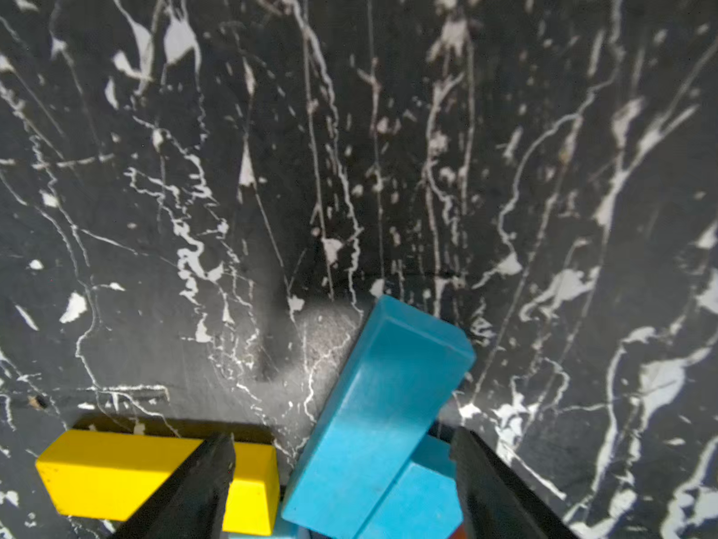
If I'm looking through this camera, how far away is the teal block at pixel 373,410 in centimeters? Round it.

9 centimeters

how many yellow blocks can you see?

just one

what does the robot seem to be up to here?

picking up or stacking blocks

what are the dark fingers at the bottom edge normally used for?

they're used for gripping and holding things.

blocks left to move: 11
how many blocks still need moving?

there are 11 blocks left to move.

